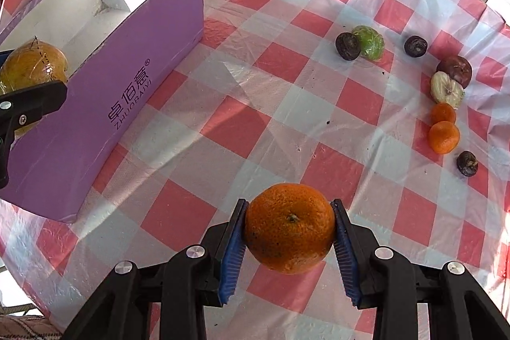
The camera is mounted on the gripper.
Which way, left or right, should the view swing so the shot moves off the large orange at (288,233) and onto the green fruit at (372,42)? Right
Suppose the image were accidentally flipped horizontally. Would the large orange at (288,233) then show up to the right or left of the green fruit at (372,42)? Right
